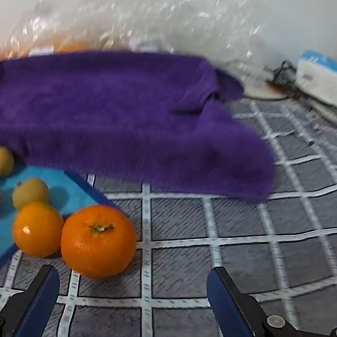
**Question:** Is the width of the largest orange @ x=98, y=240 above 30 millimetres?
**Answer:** yep

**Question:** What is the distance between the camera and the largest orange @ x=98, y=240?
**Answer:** 126 millimetres

